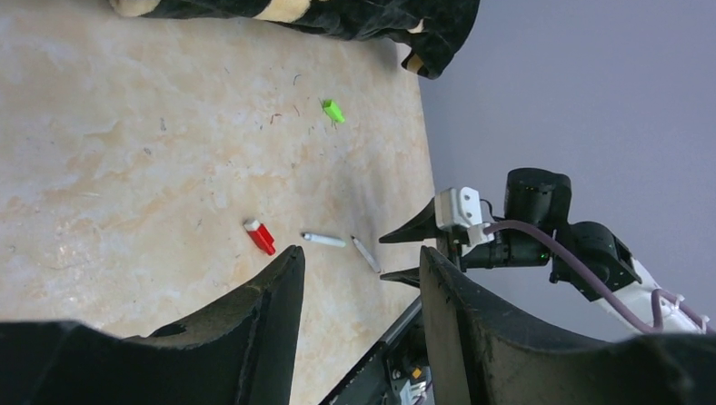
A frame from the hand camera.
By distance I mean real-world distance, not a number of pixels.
I want to know how far pixel (426, 129) is from pixel (309, 279).

They're about 561 mm apart.

I want to know how far pixel (420, 214) is from pixel (677, 43).

They're about 558 mm apart.

I want to know how far pixel (283, 11) is from pixel (143, 321).

They're about 245 mm apart.

Compute the depth of pixel (254, 162) in camera coordinates.

The depth is 382 mm.

What's the depth to pixel (309, 279)?

Roughly 439 mm from the viewpoint.

Camera distance of pixel (143, 321)?

I'd say 274 mm.

